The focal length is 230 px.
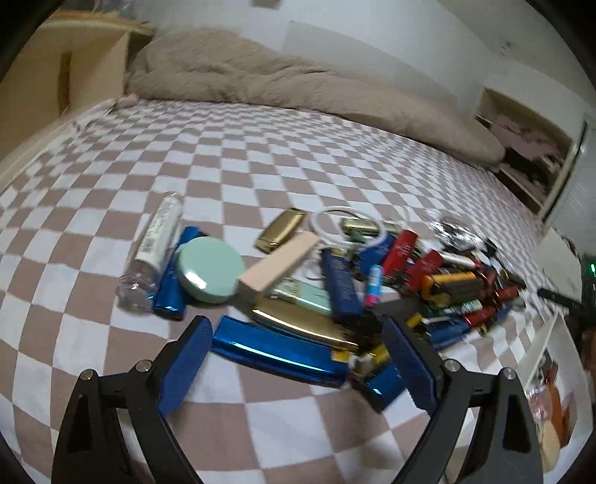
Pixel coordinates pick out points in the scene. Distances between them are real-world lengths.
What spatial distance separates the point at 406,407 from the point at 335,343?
6.8 cm

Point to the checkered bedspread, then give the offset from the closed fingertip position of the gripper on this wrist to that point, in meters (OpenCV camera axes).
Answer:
[335,168], offset (0.067, -0.182, 0.230)

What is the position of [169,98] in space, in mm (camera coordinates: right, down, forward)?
(-381, -477, 492)

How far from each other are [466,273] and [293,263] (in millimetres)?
187

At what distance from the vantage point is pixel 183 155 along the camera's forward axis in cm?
27.0

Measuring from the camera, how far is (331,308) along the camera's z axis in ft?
0.502

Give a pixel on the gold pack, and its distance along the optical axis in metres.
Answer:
[302, 322], 0.141 metres

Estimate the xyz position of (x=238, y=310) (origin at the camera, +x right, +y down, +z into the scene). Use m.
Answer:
(-0.037, 0.035, 0.142)

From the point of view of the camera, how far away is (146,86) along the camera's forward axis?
437mm

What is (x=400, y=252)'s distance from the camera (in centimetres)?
21.5

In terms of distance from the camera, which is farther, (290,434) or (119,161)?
(119,161)

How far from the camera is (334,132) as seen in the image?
545 millimetres

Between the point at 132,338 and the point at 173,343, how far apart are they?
4.8 centimetres

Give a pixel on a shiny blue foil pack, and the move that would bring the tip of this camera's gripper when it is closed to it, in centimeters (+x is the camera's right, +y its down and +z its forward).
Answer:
(276, 352), offset (-1.1, 1.9, -1.2)

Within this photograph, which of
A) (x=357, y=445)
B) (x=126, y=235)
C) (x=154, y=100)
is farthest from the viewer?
(x=154, y=100)

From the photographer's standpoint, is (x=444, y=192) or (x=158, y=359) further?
(x=444, y=192)

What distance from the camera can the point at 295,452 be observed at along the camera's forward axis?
8.4cm

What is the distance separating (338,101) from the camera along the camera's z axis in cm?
68.3

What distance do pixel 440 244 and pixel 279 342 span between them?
26.0 cm

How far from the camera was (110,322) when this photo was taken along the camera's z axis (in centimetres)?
10.0
